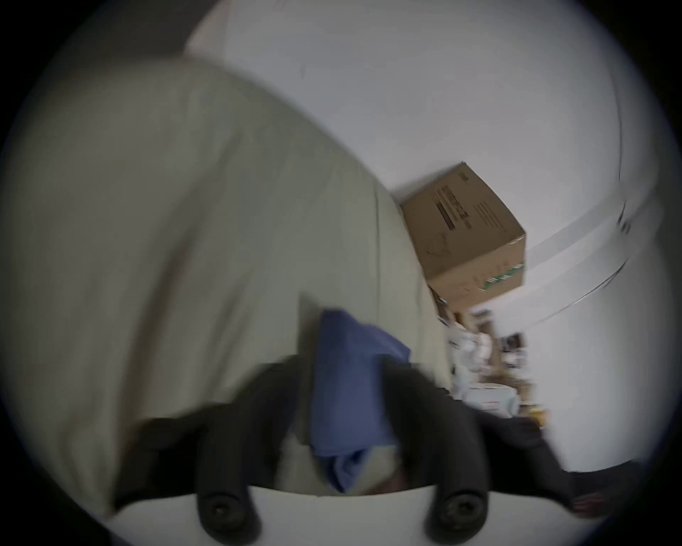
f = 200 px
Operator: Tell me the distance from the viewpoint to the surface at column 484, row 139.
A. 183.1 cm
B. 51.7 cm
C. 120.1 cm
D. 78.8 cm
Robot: D. 78.8 cm
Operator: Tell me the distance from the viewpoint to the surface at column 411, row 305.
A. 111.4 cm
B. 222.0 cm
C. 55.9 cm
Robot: C. 55.9 cm
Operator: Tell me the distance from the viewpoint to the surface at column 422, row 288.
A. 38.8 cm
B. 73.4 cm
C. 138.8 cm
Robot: B. 73.4 cm
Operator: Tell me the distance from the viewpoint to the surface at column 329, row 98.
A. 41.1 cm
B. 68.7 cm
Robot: B. 68.7 cm
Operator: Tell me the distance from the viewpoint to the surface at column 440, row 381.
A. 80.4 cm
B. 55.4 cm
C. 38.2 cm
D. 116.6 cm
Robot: B. 55.4 cm
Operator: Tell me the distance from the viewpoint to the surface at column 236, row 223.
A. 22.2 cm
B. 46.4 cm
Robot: A. 22.2 cm
